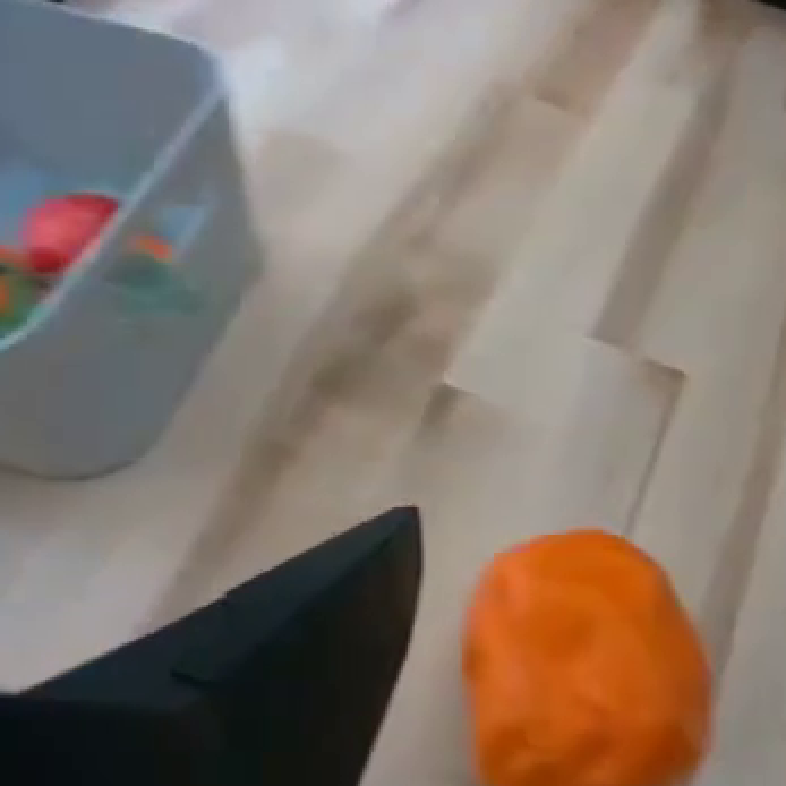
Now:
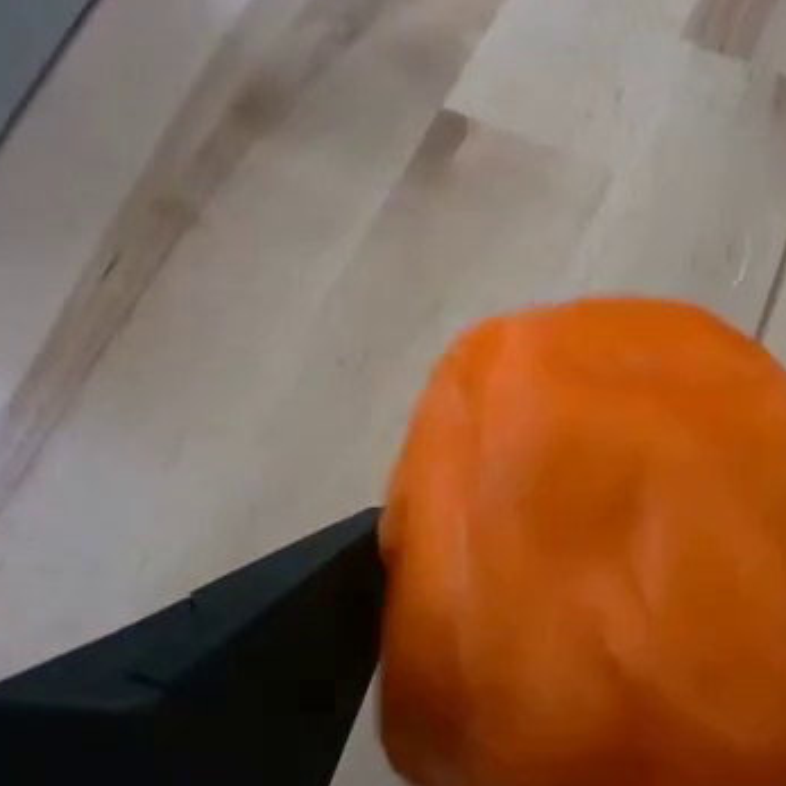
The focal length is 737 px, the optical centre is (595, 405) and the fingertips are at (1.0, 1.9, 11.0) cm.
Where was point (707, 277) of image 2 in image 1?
[598, 492]
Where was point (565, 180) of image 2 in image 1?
[516, 429]
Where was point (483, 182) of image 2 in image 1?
[466, 430]
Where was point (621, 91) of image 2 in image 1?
[551, 372]
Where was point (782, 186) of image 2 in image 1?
[647, 432]
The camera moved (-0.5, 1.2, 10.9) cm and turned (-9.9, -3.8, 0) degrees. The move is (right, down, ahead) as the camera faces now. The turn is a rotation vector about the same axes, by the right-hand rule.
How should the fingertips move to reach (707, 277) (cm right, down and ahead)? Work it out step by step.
In image 1: (598, 492)
Lens distortion: small
Corrected for the turn = (598, 492) rotated by (9.9, 3.8, 0) degrees = (647, 364)
Shift in y = 364 - 277 = 87 px
Pixels from centre = 364 - 405 = -41 px
Depth = (focal length * move down - pixels from centre * move ahead) / shift = (737 * 1.2 - (-41) * 10.9) / 87 = (884.4 - (-446.9)) / 87 = 1331.3 / 87 = 15.3 cm
Right of the camera = (x - centre x) * depth / focal length = (707 - 595) * 15.3 / 737 = 2.3 cm
Down from the camera = (y - centre y) * depth / focal length = (277 - 405) * 15.3 / 737 = -2.7 cm
From the fingertips = (right, down, depth) - fingertips = (2.3, -2.7, 15.3) - (1.0, 1.9, 11.0) = (1.3, -4.6, 4.3) cm
Between the fingers? no
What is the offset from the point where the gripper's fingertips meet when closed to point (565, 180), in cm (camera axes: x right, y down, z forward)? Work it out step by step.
In image 1: (516, 429)
Lens distortion: small
Corrected for the turn = (516, 429) rotated by (9.9, 3.8, 0) degrees = (565, 301)
Shift in y = 301 - 180 = 121 px
Pixels from centre = 301 - 405 = -104 px
Depth = (focal length * move down - pixels from centre * move ahead) / shift = (737 * 1.2 - (-104) * 10.9) / 121 = (884.4 - (-1133.6)) / 121 = 2018 / 121 = 16.7 cm
Right of the camera = (x - centre x) * depth / focal length = (565 - 595) * 16.7 / 737 = -0.7 cm
Down from the camera = (y - centre y) * depth / focal length = (180 - 405) * 16.7 / 737 = -5.1 cm
From the fingertips = (right, down, depth) - fingertips = (-0.7, -5.1, 16.7) - (1.0, 1.9, 11.0) = (-1.7, -7.0, 5.7) cm
Between the fingers? no
